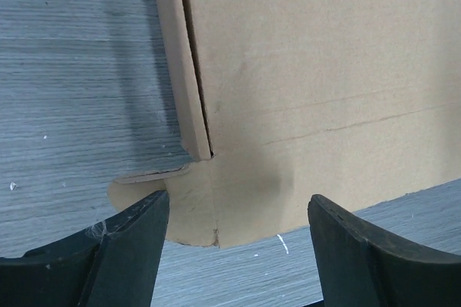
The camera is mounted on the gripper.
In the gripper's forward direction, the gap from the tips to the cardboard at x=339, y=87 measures 5.4 centimeters.
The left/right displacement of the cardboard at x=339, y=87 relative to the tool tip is 5.7 centimeters right.
